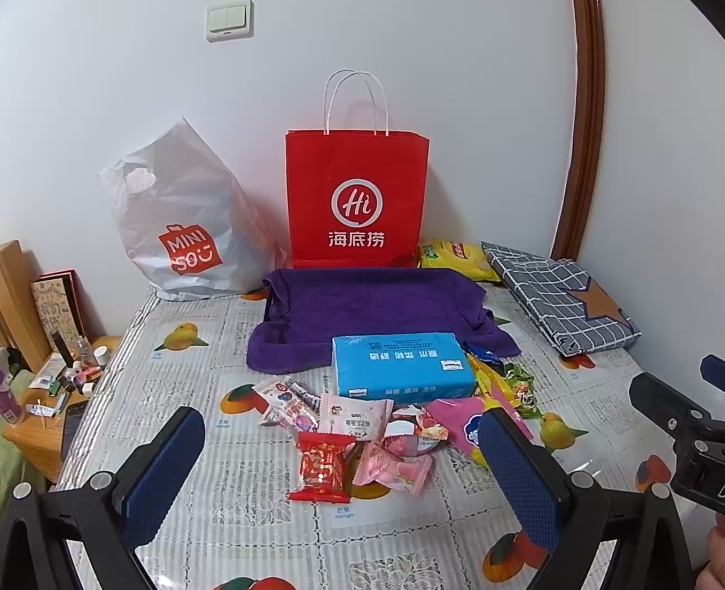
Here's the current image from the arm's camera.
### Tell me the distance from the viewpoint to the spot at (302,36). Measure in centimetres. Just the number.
46.6

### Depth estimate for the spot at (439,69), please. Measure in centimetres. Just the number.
53.6

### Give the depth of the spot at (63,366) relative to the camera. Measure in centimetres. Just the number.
54.7

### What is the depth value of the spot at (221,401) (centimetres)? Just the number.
35.7

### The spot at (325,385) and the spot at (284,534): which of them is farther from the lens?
spot at (325,385)

